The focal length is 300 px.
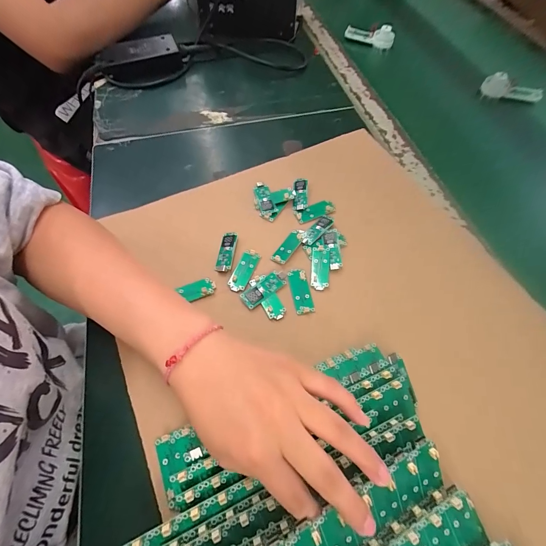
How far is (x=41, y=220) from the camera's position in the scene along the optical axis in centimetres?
24.2

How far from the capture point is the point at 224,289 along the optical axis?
0.31m

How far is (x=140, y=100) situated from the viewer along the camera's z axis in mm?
472

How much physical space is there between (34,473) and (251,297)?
210 mm

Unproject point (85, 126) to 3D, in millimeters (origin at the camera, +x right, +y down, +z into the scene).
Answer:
(-421, -330, 672)

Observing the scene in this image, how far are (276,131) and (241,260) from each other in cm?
25.1

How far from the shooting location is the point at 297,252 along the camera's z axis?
334 mm

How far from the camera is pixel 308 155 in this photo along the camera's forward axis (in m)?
0.40

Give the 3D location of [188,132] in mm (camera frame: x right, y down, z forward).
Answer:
(-123, -204, 432)

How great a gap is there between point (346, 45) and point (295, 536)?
0.74 m

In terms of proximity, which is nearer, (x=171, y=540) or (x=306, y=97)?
(x=171, y=540)

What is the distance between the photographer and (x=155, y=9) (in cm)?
67.0

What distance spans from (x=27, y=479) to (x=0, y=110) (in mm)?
815

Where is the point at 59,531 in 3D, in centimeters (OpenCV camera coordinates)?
(-15.9, 19.2, 22.2)

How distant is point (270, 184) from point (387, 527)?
342 mm

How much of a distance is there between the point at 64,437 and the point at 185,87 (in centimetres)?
50.3

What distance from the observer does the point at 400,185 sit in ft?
1.32

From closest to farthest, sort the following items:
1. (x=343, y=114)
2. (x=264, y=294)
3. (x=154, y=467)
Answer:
(x=154, y=467) < (x=264, y=294) < (x=343, y=114)

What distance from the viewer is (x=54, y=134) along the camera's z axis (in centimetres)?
69.0

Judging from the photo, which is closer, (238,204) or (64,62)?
(238,204)

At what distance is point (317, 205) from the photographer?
0.36 metres

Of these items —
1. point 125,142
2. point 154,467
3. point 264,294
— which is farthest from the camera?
point 125,142

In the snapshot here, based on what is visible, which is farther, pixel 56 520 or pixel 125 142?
pixel 125 142
